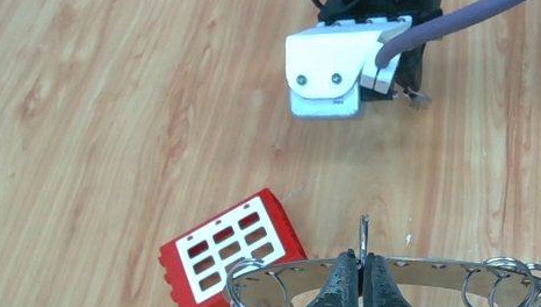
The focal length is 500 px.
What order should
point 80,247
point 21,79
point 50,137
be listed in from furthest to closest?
point 21,79
point 50,137
point 80,247

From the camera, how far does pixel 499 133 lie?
0.379 metres

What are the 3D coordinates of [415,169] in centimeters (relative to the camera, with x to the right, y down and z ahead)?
(11.6, 1.2, 39.0)

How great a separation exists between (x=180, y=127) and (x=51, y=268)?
0.166 m

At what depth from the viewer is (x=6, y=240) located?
0.505 meters

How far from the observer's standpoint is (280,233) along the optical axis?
368 millimetres

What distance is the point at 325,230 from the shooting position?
1.288 feet

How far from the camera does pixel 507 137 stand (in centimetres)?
37.4

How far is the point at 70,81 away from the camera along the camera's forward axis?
586 mm

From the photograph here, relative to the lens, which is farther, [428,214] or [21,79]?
[21,79]

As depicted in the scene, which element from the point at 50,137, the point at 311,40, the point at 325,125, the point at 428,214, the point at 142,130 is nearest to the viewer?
the point at 311,40

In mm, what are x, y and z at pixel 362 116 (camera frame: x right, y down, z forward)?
(81, -32, 433)

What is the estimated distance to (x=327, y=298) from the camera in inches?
4.15

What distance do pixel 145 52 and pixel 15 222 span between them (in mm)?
207

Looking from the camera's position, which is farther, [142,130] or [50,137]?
[50,137]

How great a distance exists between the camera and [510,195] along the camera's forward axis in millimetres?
350

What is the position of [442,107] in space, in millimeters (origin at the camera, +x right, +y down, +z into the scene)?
(145, -39, 409)

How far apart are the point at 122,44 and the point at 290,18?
7.42 inches

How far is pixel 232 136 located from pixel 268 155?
4.4 cm

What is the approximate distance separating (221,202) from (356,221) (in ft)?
0.398

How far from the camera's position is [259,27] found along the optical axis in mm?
529

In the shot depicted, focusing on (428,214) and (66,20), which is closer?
(428,214)

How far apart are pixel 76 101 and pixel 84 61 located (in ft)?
0.175
